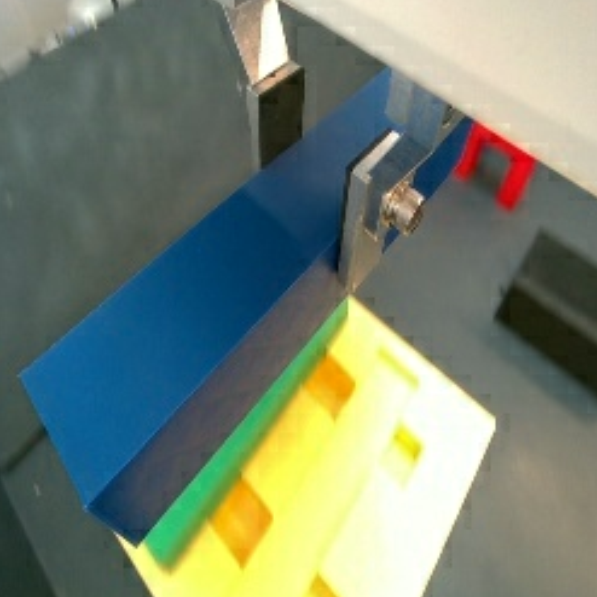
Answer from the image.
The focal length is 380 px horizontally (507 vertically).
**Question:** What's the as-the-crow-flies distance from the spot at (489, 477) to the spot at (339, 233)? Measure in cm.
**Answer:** 27.7 centimetres

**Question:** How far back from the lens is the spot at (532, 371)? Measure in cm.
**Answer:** 37.5 centimetres

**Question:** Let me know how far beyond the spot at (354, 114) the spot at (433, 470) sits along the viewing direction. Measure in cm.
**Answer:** 10.1 centimetres

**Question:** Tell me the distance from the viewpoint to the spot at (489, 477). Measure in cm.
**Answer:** 33.0 centimetres

